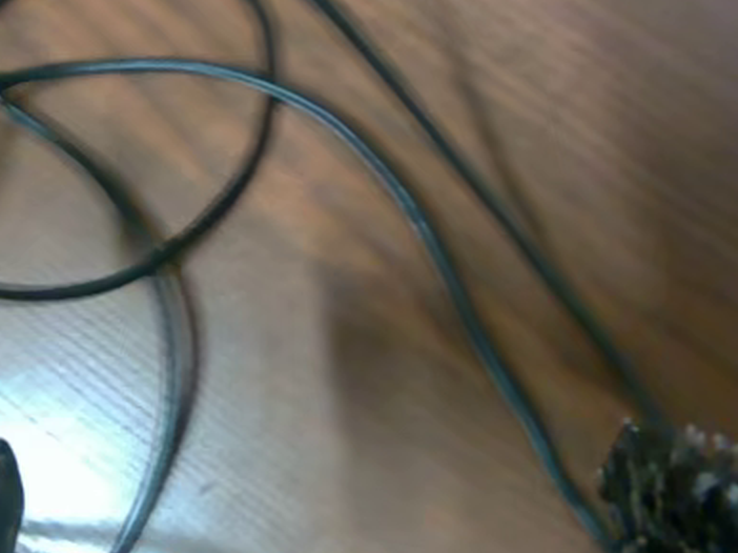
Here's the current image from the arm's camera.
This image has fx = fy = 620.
[request] What's the range from the camera to point (592, 212)?
[reply] 20.3 centimetres.
[request] Is point (174, 349) more distant from the camera than 30 centimetres?
[reply] No.
[request] camera to point (241, 84) distance pls
[reply] 19.9 centimetres.
[request] Estimate, in the real 3D scene, the distance from point (592, 212) to point (203, 512).
[reply] 15.2 centimetres.
[request] Measure how far point (300, 319) and point (115, 515) are from each other.
[reply] 8.2 centimetres.
[request] How far does point (300, 319) lie from the point of view of this shot?
[reply] 19.2 centimetres.
[request] What distance is point (115, 515) from the camera at?
[reply] 18.0 centimetres.
[request] Please compute the straight-line distance between point (174, 349) and point (170, 157).
[reply] 6.2 centimetres.
